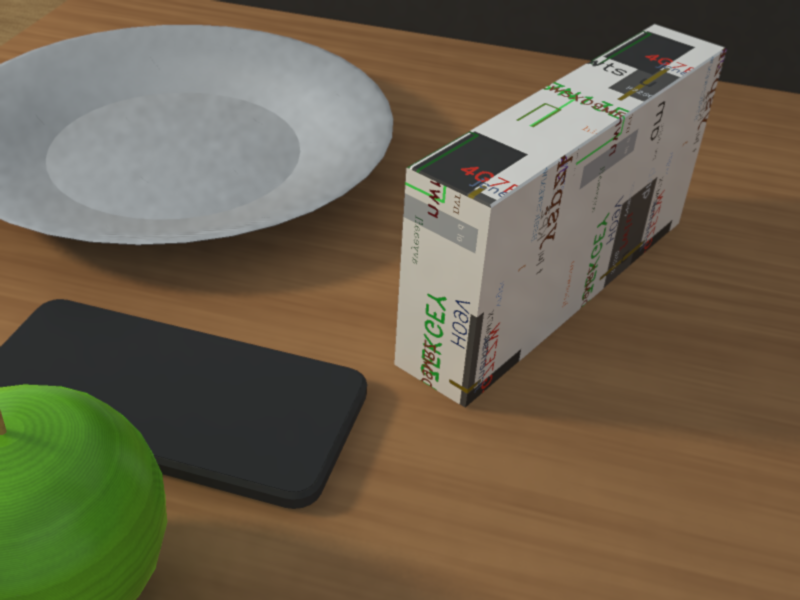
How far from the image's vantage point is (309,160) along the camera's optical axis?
1.662 ft

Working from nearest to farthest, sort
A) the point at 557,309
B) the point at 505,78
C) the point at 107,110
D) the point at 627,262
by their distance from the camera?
the point at 557,309 → the point at 627,262 → the point at 107,110 → the point at 505,78

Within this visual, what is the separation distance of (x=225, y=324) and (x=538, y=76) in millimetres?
298

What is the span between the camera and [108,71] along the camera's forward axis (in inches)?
22.08

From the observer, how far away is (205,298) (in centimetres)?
42.4

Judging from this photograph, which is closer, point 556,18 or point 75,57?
point 75,57

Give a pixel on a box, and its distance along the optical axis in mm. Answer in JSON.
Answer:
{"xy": [546, 207], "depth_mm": 354}

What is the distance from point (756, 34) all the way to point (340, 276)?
1.380 feet

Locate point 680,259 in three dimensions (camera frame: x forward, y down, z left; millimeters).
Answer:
(464, -19, -134)

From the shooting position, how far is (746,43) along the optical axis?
70.2 centimetres

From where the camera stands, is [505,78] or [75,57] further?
[505,78]

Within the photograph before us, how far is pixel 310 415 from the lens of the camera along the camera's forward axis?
36.1 centimetres

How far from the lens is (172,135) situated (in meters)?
0.524

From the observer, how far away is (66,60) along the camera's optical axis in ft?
1.819

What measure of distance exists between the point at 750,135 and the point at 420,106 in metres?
0.192

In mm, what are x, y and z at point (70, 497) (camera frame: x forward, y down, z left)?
(254, 52, 86)

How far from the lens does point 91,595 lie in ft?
0.849

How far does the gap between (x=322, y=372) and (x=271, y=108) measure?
22.4 centimetres
